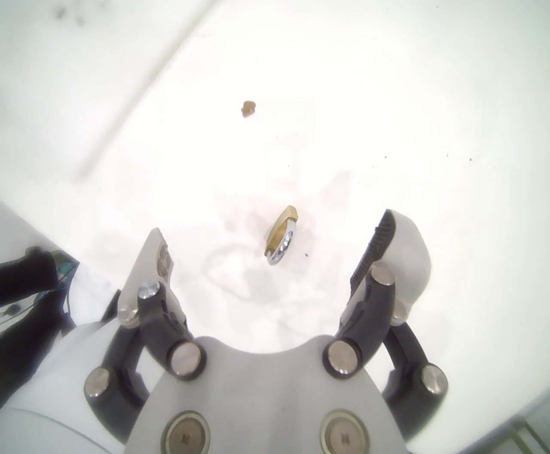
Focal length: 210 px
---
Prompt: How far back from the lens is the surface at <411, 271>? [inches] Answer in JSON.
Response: {"value_in": 3.1}

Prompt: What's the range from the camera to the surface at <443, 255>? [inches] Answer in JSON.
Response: {"value_in": 8.0}

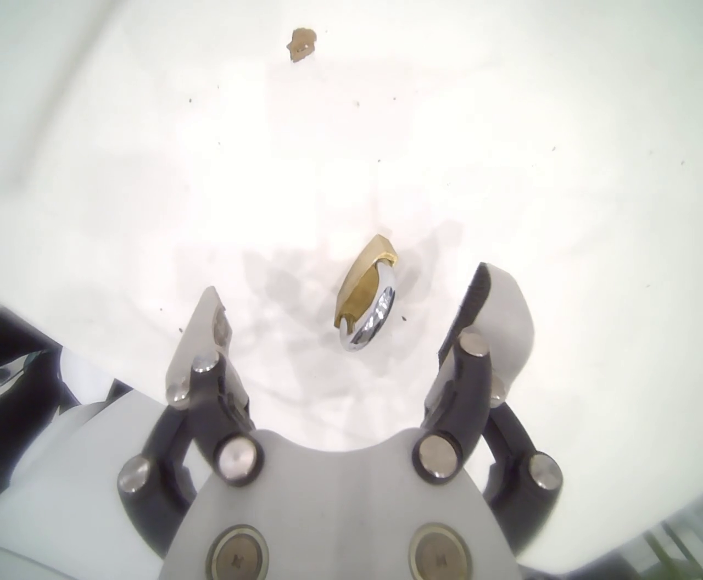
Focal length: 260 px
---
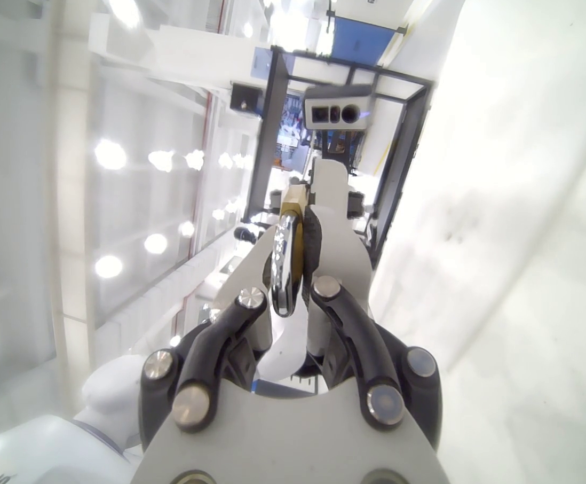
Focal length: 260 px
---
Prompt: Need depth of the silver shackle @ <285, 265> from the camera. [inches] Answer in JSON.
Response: {"value_in": 3.9}

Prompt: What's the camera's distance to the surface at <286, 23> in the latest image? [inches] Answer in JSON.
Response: {"value_in": 163.3}

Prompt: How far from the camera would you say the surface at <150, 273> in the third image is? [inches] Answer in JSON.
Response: {"value_in": 165.0}

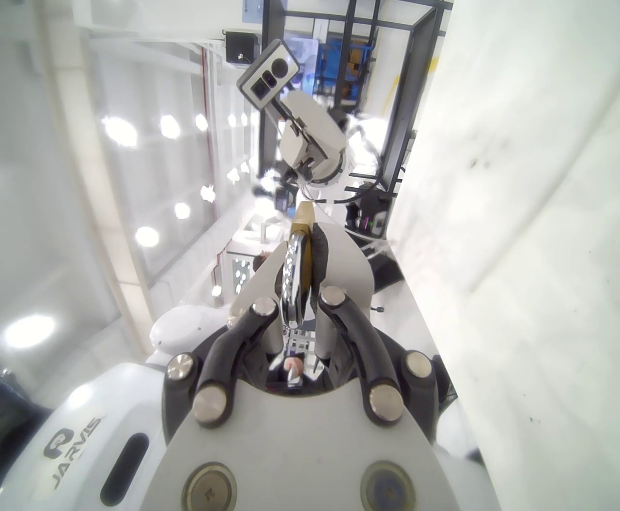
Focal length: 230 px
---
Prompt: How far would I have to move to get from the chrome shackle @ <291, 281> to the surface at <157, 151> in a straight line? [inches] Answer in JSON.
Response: {"value_in": 158.1}

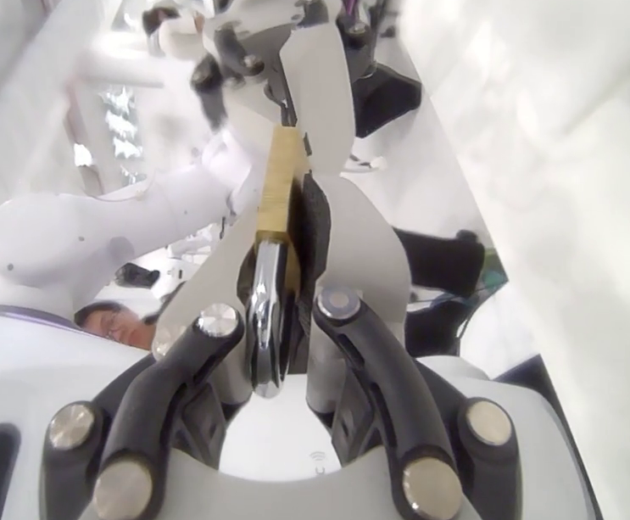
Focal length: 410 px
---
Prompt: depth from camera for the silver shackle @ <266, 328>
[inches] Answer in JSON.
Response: {"value_in": 3.6}

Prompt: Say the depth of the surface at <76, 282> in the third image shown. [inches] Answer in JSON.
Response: {"value_in": 110.1}

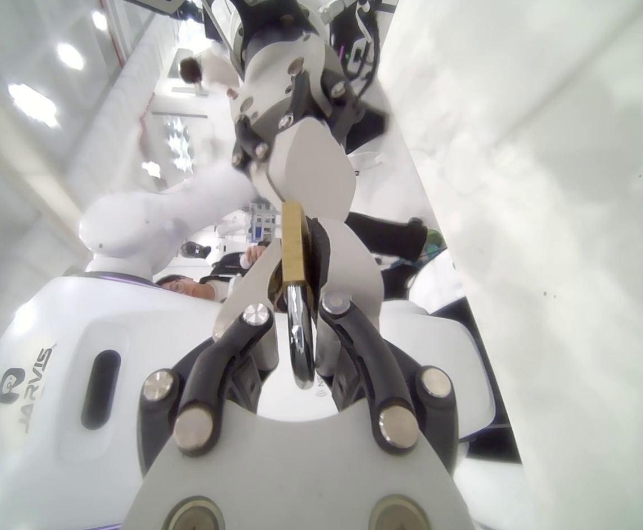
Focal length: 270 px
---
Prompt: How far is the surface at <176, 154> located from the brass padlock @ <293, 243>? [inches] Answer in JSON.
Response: {"value_in": 205.4}

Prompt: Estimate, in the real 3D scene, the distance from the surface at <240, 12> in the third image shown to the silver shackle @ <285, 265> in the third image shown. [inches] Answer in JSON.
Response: {"value_in": 205.5}

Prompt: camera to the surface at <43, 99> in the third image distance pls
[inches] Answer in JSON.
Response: {"value_in": 85.1}

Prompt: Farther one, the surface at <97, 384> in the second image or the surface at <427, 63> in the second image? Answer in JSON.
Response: {"value": "surface at <97, 384> in the second image"}

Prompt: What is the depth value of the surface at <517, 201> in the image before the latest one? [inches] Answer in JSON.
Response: {"value_in": 11.4}

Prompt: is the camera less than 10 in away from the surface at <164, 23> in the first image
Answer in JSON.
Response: {"value": true}

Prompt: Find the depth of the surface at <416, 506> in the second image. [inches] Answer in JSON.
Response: {"value_in": 2.0}

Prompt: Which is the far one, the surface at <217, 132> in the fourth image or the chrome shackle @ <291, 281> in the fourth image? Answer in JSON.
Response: {"value": "surface at <217, 132> in the fourth image"}

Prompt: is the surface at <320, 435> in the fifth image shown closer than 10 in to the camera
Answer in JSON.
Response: {"value": false}

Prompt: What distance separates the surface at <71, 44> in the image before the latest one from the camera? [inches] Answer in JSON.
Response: {"value_in": 156.8}

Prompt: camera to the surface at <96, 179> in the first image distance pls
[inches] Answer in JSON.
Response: {"value_in": 7.8}

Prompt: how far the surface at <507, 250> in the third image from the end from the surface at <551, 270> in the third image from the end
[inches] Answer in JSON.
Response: {"value_in": 1.8}

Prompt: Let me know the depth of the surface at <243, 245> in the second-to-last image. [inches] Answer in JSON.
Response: {"value_in": 4.1}

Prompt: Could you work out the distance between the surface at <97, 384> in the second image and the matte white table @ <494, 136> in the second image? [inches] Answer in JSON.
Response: {"value_in": 29.3}

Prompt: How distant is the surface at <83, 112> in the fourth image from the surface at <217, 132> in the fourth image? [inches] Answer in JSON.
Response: {"value_in": 94.9}

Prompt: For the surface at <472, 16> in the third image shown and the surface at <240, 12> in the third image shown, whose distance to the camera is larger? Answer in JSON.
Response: {"value": "surface at <240, 12> in the third image shown"}

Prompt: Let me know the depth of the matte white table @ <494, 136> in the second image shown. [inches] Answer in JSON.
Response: {"value_in": 4.9}

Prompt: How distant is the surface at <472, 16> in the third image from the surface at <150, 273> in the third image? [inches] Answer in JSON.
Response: {"value_in": 184.9}

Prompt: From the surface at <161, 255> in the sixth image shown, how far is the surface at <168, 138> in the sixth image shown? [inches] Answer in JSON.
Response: {"value_in": 192.3}

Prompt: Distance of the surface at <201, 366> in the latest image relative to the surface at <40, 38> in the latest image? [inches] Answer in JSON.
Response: {"value_in": 167.1}

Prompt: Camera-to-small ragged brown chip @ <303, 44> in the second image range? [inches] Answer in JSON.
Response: {"value_in": 4.4}

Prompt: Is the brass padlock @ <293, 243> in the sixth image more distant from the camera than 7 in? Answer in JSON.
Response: {"value": false}

